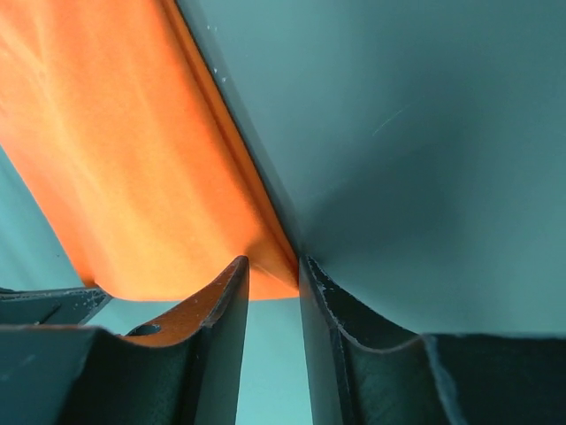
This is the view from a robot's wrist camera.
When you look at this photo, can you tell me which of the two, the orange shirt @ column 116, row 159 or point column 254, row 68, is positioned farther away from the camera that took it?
The orange shirt @ column 116, row 159.
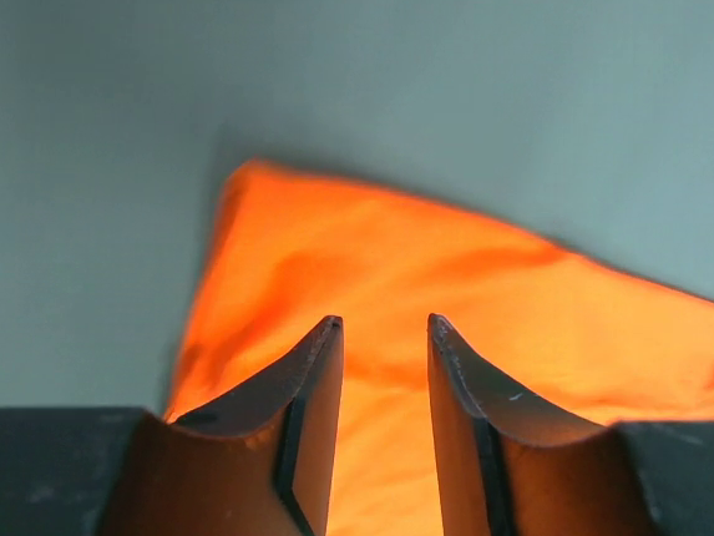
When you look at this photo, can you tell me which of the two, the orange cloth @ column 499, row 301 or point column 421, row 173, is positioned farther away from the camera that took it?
The orange cloth @ column 499, row 301.
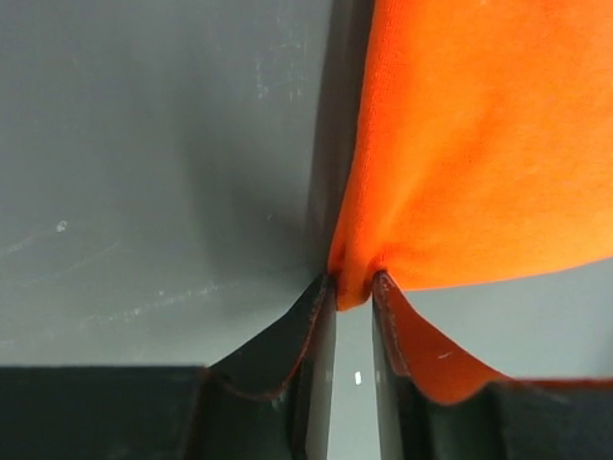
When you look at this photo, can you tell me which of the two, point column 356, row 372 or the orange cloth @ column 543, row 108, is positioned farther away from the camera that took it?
Point column 356, row 372.
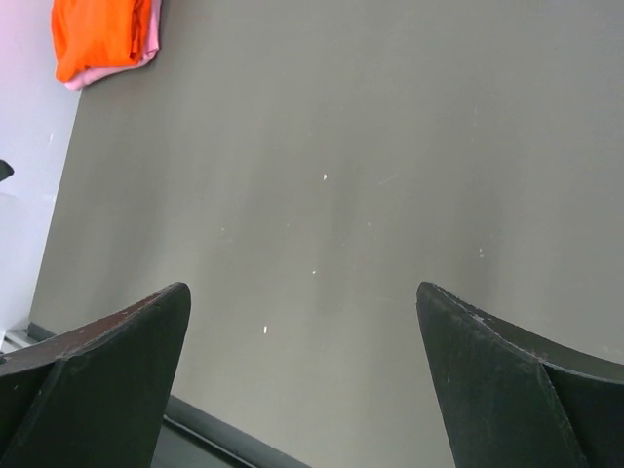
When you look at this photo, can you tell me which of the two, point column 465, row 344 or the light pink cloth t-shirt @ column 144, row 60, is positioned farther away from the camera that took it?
The light pink cloth t-shirt @ column 144, row 60.
